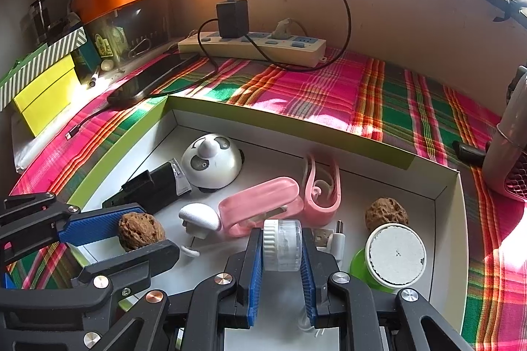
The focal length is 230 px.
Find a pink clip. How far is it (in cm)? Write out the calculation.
Position in the image: (246, 209)
Opposite edges: (221, 222), (299, 189)
Span in pixels = sqrt((299 - 221)^2 + (222 - 189)^2) = 85 px
Actual span ≈ 4.6 cm
Depth = focal length * actual span / span in pixels = 230 * 4.6 / 85 = 12.4 cm
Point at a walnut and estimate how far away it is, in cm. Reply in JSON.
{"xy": [137, 229], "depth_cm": 9.8}
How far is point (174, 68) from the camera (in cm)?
27.8
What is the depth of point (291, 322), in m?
0.101
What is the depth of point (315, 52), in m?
0.272
